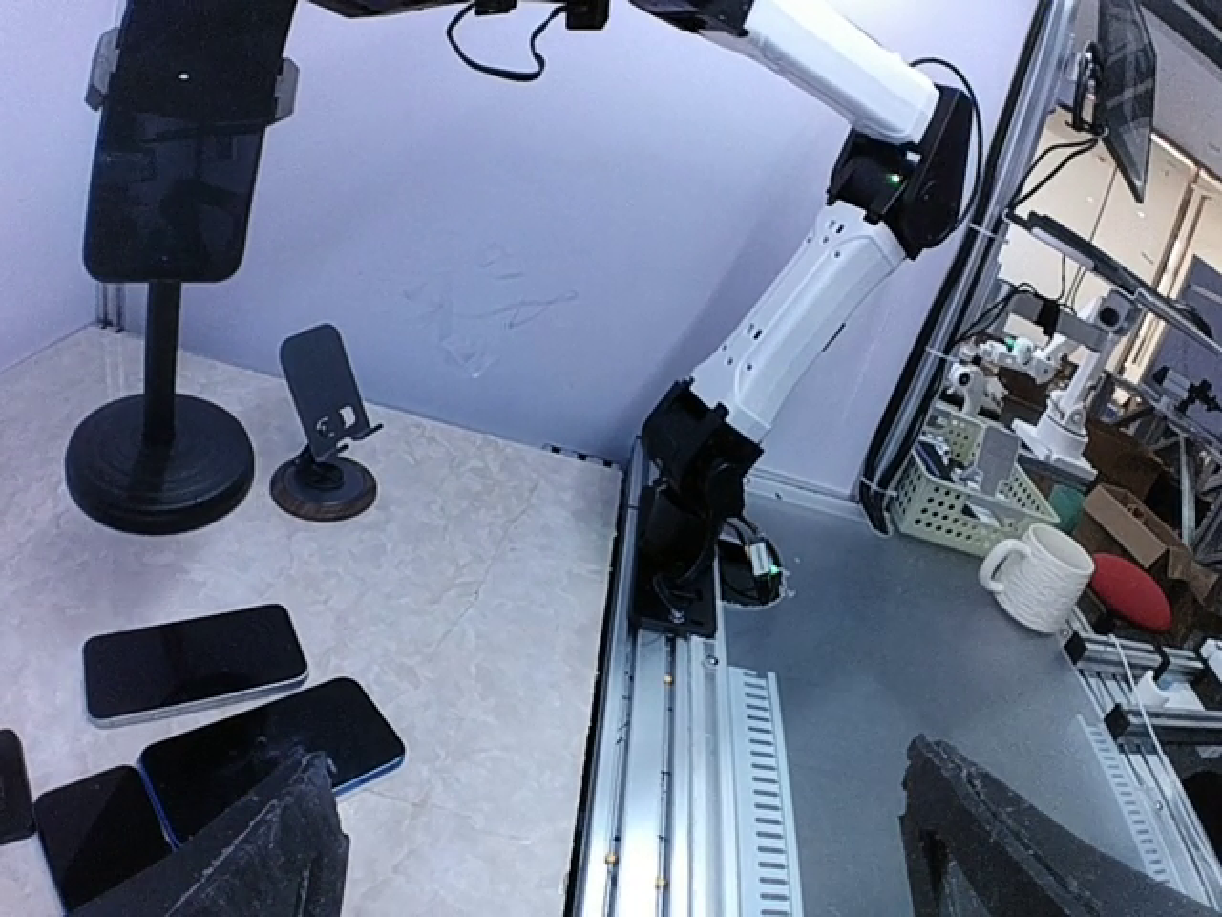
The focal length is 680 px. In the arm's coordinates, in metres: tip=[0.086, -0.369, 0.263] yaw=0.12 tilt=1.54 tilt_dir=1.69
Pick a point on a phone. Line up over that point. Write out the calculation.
Phone: at (180, 667)
Where the gripper would land: below the image
Error right in the image ≈ -0.214 m
Error up in the image ≈ 0.183 m
Image right, in the arm's axes = (cos(yaw), sin(yaw)) = (cos(0.12), sin(0.12)) = (0.993, 0.120)
Image up, in the arm's axes = (-sin(yaw), cos(yaw)) = (-0.120, 0.993)
Move = error right × image right + error up × image up = -0.214 × (0.993, 0.120) + 0.183 × (-0.120, 0.993) = (-0.234, 0.156) m
Goal = tip + move = (0.086, -0.369) + (-0.234, 0.156) = (-0.148, -0.213) m
Distance to move = √((-0.234)² + 0.156²) = 0.281 m
Lined up already (within 0.02 m)? 0.281 ≥ 0.02, so no
